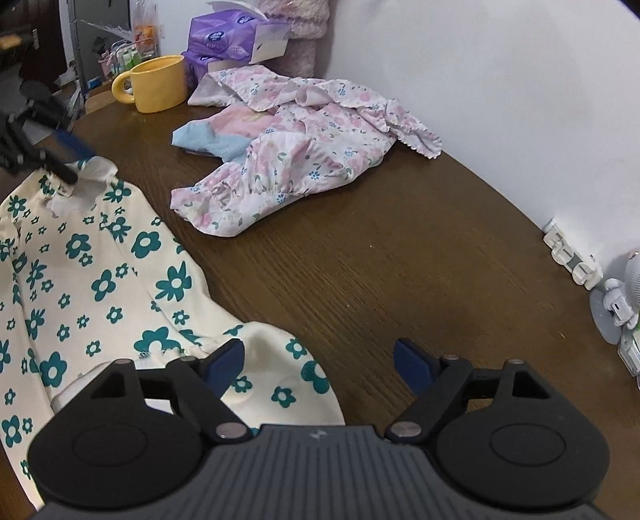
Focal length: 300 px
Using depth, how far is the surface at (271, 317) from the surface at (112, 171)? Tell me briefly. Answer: It's about 24.5cm.
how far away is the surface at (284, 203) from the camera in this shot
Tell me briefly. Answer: That's 27.2cm.
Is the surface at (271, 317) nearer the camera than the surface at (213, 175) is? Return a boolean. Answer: true
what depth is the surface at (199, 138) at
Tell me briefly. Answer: 29.8cm, roughly.
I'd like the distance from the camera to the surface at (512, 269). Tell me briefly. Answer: That's 27.9cm.
